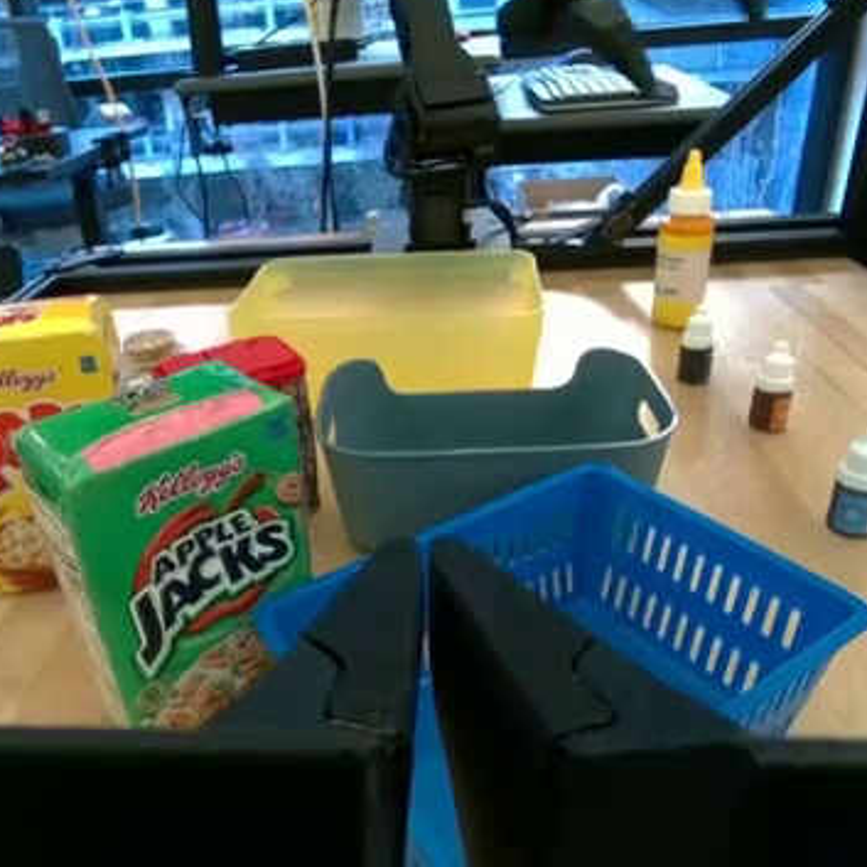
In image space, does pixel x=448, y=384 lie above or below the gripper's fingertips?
Above
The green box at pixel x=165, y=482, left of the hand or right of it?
left
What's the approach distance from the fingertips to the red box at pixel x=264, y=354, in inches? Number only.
10.5
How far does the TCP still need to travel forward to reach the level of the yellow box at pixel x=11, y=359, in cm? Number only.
20.4
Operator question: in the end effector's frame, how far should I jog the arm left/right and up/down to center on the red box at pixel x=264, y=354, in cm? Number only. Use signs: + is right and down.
-4.9, 3.7
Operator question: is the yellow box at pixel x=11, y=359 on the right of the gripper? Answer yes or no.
No
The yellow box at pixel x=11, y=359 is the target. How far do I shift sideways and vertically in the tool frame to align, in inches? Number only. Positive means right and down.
-5.6, 0.9
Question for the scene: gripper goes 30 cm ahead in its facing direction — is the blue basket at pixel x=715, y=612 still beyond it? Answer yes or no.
No
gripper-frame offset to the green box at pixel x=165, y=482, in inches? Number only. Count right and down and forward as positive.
-2.4, 1.3, 4.3
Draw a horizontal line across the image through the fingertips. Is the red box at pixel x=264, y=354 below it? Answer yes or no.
No
